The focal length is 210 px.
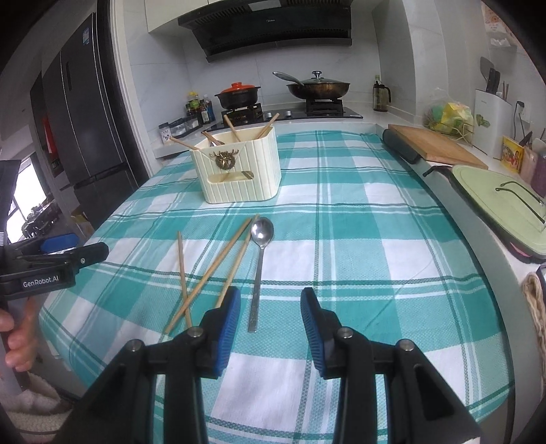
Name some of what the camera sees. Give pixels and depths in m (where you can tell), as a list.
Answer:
- cream utensil holder (239, 167): 0.369 m
- tablecloth (358, 232): 0.299 m
- dark fridge (85, 120)
- wooden cutting board (433, 145): 0.371 m
- pale green lid (502, 202)
- metal spoon (260, 263): 0.285 m

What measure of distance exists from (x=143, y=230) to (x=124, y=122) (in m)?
0.738

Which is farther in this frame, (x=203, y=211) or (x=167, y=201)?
(x=167, y=201)

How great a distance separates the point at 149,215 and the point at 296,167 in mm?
388

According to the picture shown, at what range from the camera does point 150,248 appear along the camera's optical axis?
1.147 ft

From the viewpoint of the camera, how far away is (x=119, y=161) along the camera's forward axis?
86.7cm

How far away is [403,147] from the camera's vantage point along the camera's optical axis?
17.35 inches

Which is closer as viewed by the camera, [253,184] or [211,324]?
[211,324]

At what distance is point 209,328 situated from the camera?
2.87 inches

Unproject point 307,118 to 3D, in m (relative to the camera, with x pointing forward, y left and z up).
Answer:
(0.783, -0.164, 0.504)

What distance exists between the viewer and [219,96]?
90.6 cm

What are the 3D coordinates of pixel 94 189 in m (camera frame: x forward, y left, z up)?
(1.035, 1.197, 0.318)

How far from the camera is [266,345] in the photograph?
0.634 feet

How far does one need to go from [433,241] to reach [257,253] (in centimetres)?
27.7

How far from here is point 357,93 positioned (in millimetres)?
1004

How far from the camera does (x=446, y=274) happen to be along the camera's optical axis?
0.669ft

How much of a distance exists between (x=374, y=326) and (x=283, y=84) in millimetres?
1365
